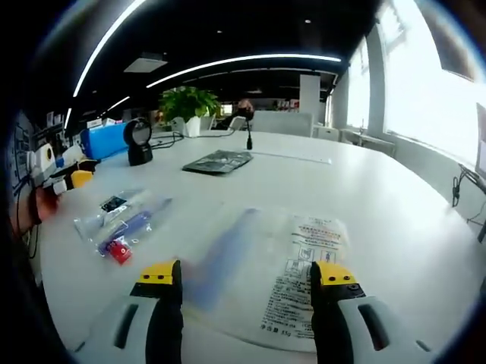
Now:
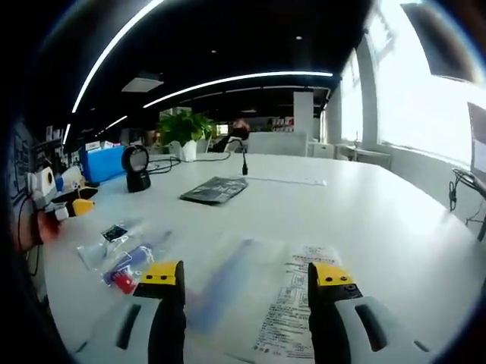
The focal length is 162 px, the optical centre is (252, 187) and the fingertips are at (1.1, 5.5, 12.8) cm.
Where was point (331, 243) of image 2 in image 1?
[337, 216]
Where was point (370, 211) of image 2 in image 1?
[374, 192]
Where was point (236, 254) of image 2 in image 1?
[239, 222]
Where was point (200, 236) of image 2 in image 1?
[202, 204]
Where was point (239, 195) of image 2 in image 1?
[243, 167]
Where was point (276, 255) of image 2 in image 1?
[281, 225]
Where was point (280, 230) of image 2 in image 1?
[285, 201]
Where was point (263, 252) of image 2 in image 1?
[267, 221]
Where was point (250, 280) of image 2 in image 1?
[254, 249]
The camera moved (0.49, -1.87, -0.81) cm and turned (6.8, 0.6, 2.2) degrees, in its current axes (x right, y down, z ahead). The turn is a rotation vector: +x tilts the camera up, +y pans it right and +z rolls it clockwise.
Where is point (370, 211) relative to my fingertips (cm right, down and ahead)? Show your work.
Match in image 1: (374, 192)
Lens distortion: too large to triangulate
Depth ≈ 26.6 cm
Right of the camera ≈ 24.2 cm
Down from the camera ≈ 5.0 cm
Offset = (right, down, depth) − fingertips = (24.2, 5.0, 26.6) − (1.1, 5.5, 12.8) = (23.1, -0.5, 13.8) cm
Would closing now pinch that exact spot? no
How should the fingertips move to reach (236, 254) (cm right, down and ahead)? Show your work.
Match in image 1: (239, 222)
Lens distortion: too large to triangulate
Depth ≈ 18.1 cm
Right of the camera ≈ -2.0 cm
Down from the camera ≈ 8.1 cm
Offset = (right, down, depth) − fingertips = (-2.0, 8.1, 18.1) − (1.1, 5.5, 12.8) = (-3.1, 2.6, 5.3) cm
Would closing now pinch that exact spot? no
